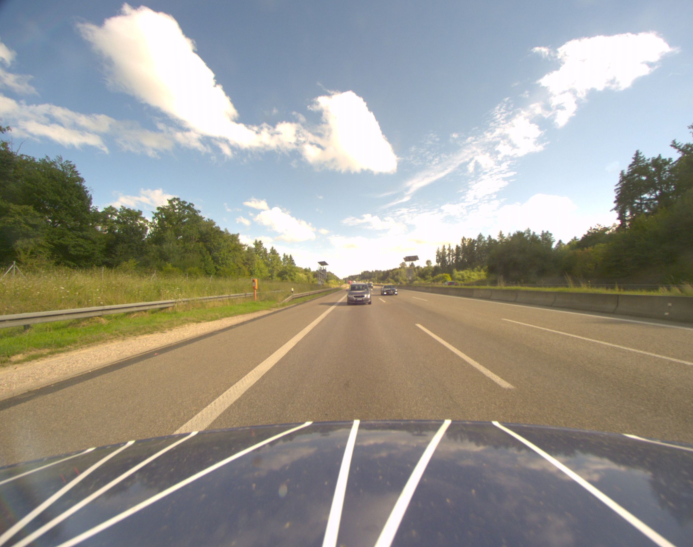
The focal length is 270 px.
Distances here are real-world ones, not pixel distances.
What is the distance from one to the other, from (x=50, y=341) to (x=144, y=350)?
7.49 feet

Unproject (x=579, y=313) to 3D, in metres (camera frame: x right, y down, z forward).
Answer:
(10.61, 1.81, 11.69)

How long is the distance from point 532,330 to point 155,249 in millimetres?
69170

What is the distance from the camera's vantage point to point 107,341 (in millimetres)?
8027

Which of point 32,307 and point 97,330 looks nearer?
point 97,330

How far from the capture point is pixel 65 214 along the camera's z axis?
3080cm

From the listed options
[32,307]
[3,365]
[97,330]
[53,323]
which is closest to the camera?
[3,365]

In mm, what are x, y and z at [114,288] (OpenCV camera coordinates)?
(-12434, 854, 15066)

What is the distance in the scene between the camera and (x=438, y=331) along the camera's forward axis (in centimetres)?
882

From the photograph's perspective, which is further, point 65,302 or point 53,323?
point 65,302

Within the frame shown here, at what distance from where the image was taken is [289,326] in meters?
11.3

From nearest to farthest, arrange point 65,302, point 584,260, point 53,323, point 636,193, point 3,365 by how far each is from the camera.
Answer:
1. point 3,365
2. point 53,323
3. point 65,302
4. point 584,260
5. point 636,193

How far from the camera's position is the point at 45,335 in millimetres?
8282

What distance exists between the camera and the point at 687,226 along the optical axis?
28097 millimetres

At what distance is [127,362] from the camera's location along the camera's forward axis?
253 inches

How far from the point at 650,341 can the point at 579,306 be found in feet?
21.8

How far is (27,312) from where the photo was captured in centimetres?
957

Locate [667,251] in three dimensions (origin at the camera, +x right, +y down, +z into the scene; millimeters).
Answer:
(37818, -2577, 30256)

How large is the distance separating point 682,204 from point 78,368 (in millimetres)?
50821

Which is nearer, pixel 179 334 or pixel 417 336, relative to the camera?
pixel 417 336

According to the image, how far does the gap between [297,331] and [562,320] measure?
1017 cm

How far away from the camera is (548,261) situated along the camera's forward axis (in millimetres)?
48418

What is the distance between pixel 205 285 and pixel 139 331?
1577 centimetres
